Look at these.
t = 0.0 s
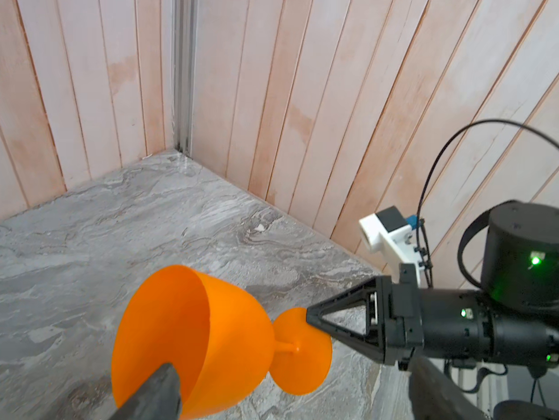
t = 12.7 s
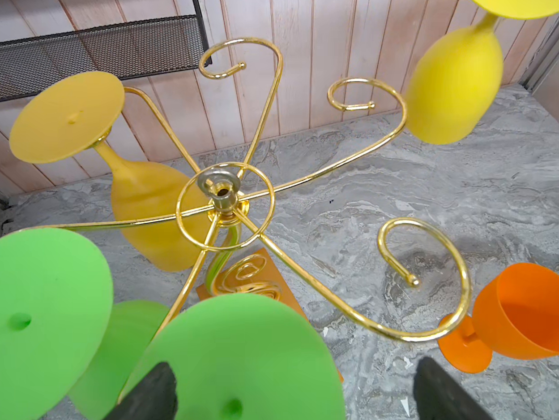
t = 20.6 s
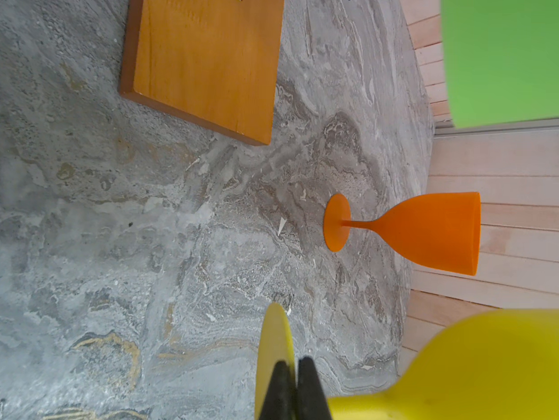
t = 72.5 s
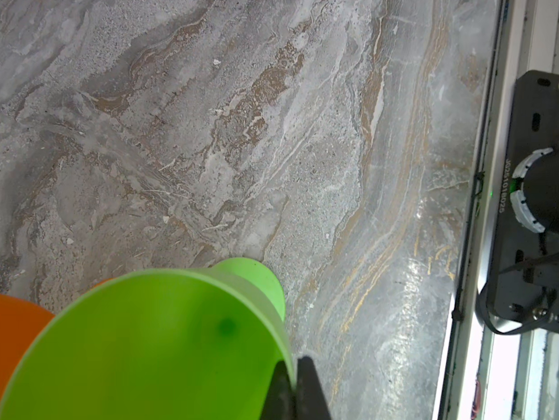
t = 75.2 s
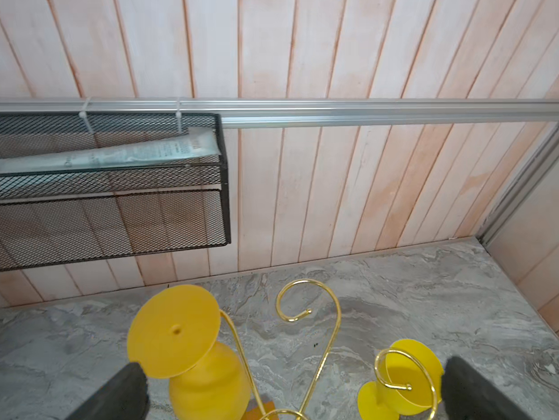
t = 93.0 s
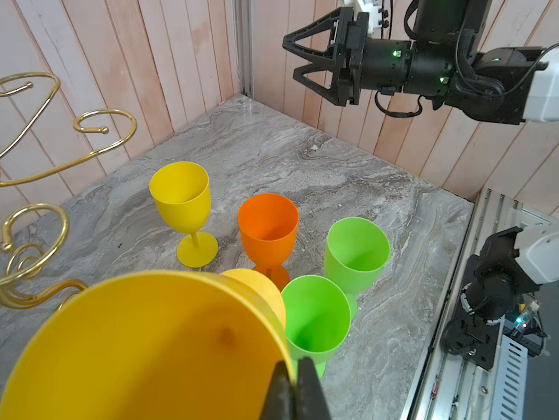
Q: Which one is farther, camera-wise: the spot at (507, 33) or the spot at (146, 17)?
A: The more distant is the spot at (146, 17).
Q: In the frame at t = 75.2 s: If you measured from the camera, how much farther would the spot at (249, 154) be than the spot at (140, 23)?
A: Roughly 15.9 cm farther from the camera.
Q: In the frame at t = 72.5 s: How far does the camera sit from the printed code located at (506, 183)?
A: That's 23.7 cm.
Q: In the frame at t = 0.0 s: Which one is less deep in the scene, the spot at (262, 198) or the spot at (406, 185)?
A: Should be the spot at (406, 185).
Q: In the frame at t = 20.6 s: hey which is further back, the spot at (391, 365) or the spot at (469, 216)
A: The spot at (391, 365) is farther.
